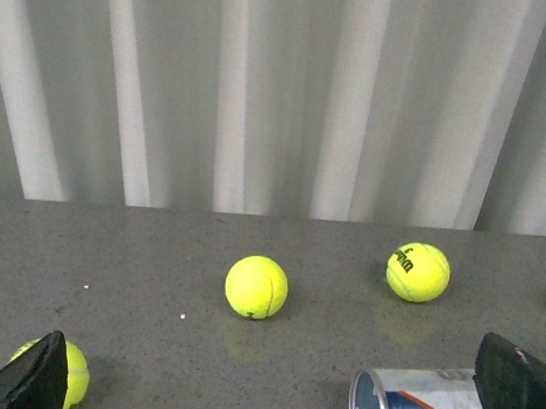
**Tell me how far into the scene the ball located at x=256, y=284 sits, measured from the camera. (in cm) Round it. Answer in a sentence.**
In this image, the depth of the ball located at x=256, y=284 is roughly 53 cm.

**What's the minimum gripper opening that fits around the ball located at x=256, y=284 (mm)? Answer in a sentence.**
The estimated width of the ball located at x=256, y=284 is 67 mm.

